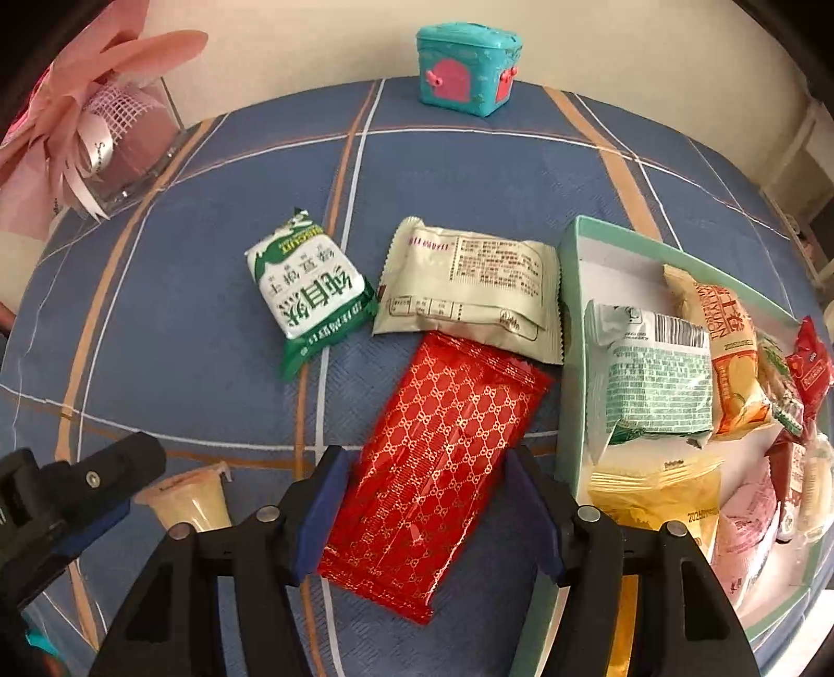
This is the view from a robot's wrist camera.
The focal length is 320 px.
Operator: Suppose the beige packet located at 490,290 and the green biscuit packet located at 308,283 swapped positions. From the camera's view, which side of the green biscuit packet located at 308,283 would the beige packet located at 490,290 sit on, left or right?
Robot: left
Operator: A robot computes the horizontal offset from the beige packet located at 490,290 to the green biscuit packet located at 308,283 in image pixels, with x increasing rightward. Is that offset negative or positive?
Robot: negative
